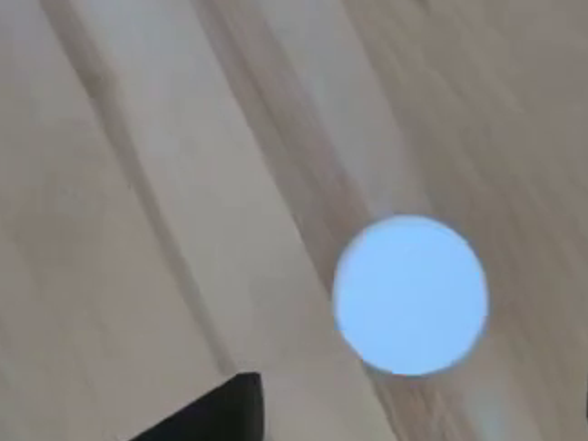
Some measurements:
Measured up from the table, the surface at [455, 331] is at 72 mm.
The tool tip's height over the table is 100 mm.
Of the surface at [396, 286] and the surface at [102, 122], the surface at [396, 286] is higher.
